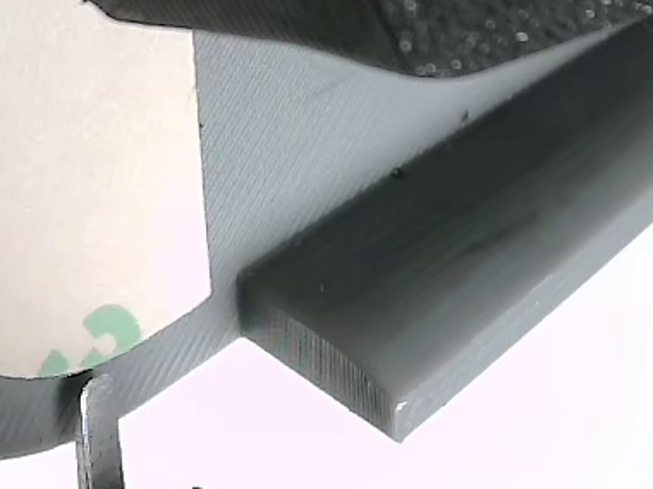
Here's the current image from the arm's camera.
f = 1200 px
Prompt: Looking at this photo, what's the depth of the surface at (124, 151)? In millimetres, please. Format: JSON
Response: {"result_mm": 96}

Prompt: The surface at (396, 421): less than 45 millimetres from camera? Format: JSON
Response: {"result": false}

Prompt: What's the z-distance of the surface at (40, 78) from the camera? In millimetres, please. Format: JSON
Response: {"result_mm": 86}

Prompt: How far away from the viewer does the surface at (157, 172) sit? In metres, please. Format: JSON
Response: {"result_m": 0.100}

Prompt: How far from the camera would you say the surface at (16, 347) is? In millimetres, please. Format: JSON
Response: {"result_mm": 97}

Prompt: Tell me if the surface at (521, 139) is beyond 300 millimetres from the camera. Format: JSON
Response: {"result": false}

